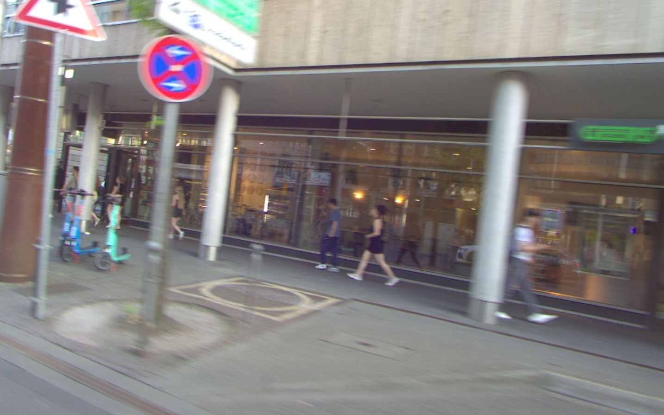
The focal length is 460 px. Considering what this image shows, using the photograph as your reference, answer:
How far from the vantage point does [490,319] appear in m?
7.28

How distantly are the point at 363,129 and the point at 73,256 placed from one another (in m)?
7.28

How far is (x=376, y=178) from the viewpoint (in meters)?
16.8

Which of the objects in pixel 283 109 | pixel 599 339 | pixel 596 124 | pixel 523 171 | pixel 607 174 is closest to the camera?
pixel 596 124

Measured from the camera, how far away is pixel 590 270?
386 inches

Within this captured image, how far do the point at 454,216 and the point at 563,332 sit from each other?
8.31 metres

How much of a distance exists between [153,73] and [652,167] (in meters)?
11.0

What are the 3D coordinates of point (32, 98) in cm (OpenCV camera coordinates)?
(-405, -142, 588)

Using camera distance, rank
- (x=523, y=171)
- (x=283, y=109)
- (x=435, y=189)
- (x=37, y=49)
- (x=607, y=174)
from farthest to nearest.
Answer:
(x=435, y=189), (x=283, y=109), (x=523, y=171), (x=607, y=174), (x=37, y=49)

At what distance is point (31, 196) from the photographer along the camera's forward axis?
5927 mm

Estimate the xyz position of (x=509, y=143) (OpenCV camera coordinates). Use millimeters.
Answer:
(2723, -957, 7315)

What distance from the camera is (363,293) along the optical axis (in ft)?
27.5

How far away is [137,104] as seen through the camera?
13.6 metres

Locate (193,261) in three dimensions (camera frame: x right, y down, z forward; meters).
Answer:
(-2.89, 1.09, 9.34)

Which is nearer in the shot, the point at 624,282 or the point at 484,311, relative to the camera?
the point at 484,311

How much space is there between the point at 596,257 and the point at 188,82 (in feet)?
29.4

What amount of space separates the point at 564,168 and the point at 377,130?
418 cm

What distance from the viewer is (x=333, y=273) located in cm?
1057

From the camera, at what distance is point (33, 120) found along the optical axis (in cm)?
586

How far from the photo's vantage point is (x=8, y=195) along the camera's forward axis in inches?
231

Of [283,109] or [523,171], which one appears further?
[283,109]

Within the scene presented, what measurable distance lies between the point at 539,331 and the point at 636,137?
301 centimetres

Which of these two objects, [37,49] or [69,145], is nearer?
[37,49]
